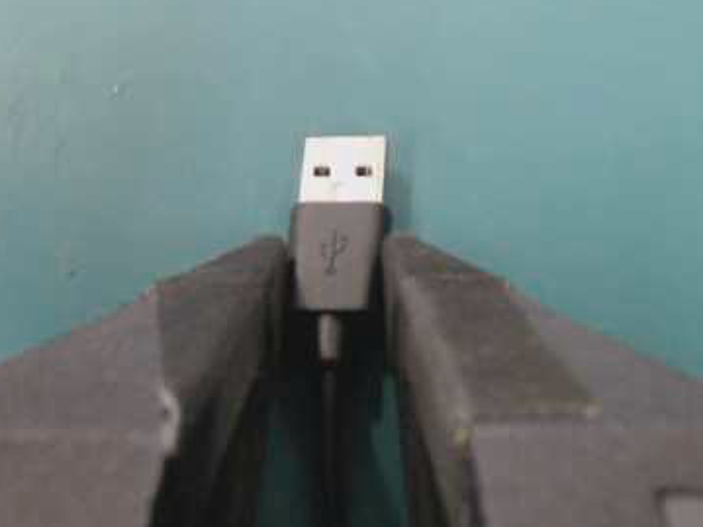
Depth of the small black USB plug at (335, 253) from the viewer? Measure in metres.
0.160 metres
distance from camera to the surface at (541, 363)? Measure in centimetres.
9.8 centimetres
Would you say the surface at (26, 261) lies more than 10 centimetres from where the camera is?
yes
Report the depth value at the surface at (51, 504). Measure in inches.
3.0 inches
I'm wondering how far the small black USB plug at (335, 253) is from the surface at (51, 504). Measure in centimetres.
8.8 centimetres
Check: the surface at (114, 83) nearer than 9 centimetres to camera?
no
